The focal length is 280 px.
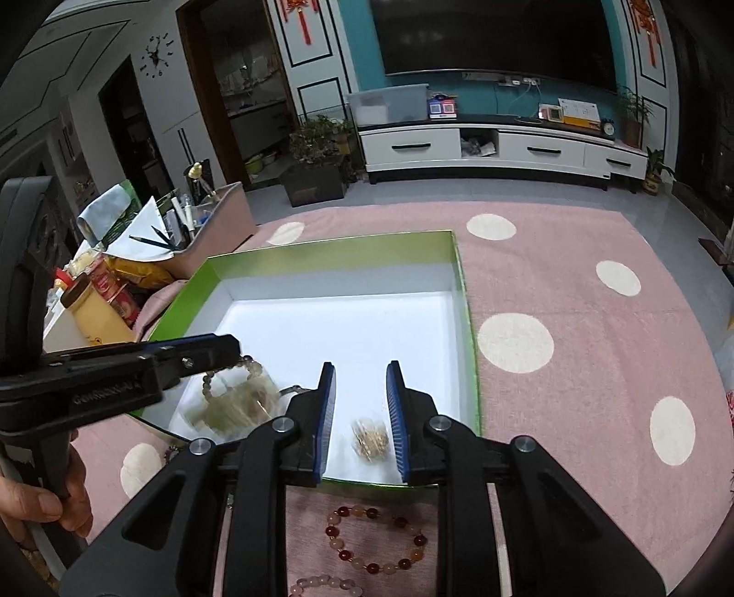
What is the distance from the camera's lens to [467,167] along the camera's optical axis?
5.032 feet

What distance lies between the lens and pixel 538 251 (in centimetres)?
30.4

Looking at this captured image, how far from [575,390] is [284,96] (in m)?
4.198

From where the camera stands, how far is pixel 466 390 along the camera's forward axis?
6.50 inches

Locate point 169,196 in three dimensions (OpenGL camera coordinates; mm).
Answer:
(-416, 220, -473)

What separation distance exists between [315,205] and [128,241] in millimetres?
1455

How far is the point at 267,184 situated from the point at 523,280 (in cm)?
255.9

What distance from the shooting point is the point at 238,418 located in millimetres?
171

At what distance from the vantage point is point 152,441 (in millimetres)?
205

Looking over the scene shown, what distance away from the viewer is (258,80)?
282.4cm

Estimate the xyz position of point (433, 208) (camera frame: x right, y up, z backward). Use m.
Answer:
(0.111, 0.141, -0.417)

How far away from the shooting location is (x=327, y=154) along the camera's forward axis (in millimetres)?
1739

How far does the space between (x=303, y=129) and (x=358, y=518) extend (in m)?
2.016

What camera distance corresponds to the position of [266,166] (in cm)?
301.4

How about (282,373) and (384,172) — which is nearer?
(282,373)

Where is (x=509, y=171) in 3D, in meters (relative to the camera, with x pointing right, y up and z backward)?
(0.919, 0.792, -1.468)

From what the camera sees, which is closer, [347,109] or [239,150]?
[347,109]

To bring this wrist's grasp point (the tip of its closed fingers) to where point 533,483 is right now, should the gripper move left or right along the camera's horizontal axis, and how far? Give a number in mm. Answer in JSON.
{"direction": "right", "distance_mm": 41}

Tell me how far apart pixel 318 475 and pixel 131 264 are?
18.75 inches

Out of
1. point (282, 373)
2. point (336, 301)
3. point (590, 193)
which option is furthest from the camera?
point (590, 193)

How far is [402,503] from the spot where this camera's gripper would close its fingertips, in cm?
10.2

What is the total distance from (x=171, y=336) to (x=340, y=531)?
23.7 cm

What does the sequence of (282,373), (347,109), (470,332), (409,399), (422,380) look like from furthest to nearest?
(347,109) > (282,373) > (422,380) > (470,332) > (409,399)

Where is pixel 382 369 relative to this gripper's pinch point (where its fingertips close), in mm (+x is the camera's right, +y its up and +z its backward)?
(16, -23, -103)

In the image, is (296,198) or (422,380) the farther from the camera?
(296,198)

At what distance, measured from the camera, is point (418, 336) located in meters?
0.250

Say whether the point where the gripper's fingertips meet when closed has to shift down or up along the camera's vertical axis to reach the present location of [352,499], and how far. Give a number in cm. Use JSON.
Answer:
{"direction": "down", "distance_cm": 10.0}
